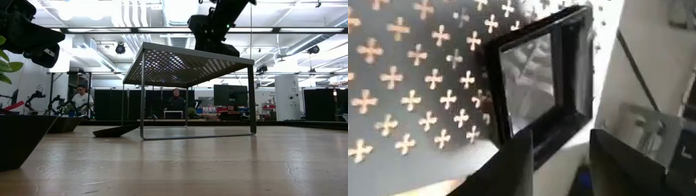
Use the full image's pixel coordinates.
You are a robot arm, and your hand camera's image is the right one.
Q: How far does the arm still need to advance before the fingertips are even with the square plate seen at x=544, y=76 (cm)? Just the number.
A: 7.5
